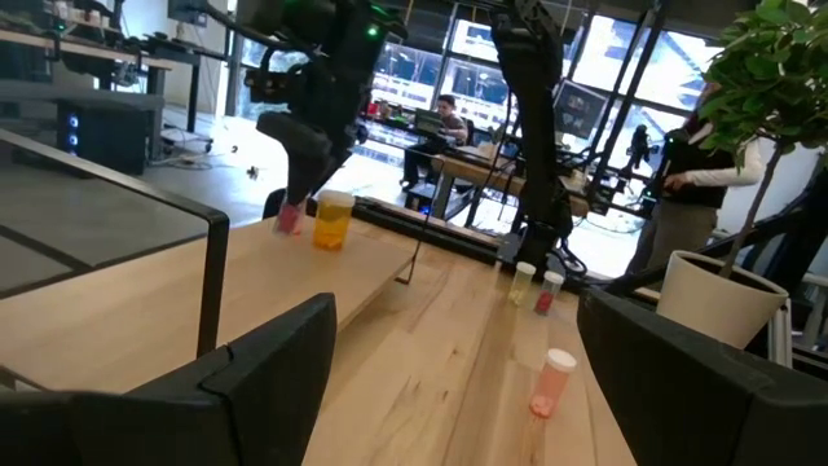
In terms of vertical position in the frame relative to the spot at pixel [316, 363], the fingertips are further up.
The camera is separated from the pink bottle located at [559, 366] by 38.1 cm.
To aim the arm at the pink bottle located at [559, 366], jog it 11.8 cm to the right and 18.6 cm down.
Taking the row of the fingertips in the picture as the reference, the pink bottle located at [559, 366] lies below it.
